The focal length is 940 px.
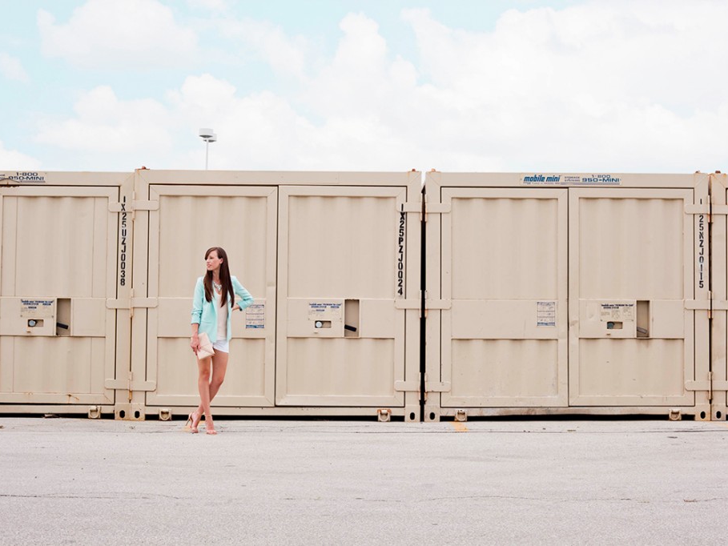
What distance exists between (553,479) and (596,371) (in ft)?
10.3

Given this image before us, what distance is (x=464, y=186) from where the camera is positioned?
973 cm

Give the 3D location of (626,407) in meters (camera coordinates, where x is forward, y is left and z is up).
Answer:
(9.78, -2.74, -1.40)

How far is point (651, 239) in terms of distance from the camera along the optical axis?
9.78 m

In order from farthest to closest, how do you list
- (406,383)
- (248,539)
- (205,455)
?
(406,383), (205,455), (248,539)

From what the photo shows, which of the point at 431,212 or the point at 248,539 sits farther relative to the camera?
the point at 431,212

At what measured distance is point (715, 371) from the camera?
32.0ft

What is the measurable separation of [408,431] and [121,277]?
3.41m

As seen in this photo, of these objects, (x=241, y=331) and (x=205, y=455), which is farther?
(x=241, y=331)

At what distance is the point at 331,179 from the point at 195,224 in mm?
1494

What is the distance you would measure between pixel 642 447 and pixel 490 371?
2027mm

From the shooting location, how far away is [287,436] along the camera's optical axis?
28.5 ft

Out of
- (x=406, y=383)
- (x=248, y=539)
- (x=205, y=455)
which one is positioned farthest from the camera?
(x=406, y=383)

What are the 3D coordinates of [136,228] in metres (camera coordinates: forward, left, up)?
(9.82, 2.36, 0.46)

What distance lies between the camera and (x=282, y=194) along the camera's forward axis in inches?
384

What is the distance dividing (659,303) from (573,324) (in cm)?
93

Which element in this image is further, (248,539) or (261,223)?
(261,223)

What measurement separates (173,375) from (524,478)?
4.38 metres

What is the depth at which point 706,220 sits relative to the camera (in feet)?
32.0

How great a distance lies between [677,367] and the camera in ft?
32.1

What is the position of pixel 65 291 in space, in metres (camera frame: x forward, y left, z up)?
(9.95, 3.13, -0.19)

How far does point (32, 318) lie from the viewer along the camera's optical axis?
32.7 feet

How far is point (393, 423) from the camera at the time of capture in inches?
381
